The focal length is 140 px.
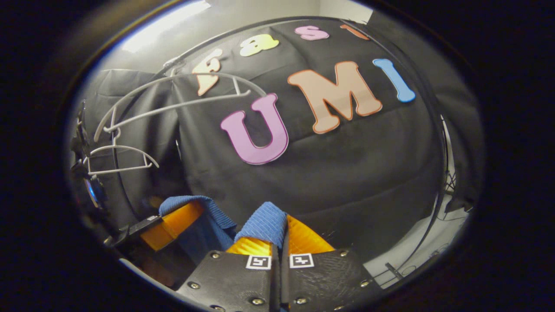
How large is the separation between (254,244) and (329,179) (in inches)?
19.82

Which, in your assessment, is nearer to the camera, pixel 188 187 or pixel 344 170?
pixel 344 170

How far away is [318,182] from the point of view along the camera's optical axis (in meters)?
0.55

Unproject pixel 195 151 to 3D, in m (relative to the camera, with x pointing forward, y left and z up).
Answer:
(0.682, 0.467, 0.051)

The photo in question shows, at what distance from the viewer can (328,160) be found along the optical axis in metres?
0.53

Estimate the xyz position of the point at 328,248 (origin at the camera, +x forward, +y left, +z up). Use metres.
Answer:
(0.077, -0.037, -0.074)

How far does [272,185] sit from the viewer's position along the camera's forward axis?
0.60 m

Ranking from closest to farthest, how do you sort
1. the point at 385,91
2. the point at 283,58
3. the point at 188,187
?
the point at 385,91 < the point at 283,58 < the point at 188,187

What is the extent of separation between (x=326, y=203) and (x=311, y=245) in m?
0.51

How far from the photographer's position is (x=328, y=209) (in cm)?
53.8

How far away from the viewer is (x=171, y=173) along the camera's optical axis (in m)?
0.58

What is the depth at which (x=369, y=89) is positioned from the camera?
0.42 meters

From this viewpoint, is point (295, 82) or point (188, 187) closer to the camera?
point (295, 82)

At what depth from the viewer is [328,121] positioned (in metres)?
0.49

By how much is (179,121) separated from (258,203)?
700 millimetres

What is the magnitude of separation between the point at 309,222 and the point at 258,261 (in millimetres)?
586

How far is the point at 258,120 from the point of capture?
0.58 m

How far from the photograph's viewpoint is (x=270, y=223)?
10.9 centimetres

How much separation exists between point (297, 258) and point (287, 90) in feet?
1.94

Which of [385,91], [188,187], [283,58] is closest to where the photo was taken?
[385,91]

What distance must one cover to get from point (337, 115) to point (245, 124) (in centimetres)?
39.8

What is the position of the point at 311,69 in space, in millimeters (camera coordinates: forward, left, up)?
(467, -144, 436)

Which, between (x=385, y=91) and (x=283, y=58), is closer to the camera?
(x=385, y=91)
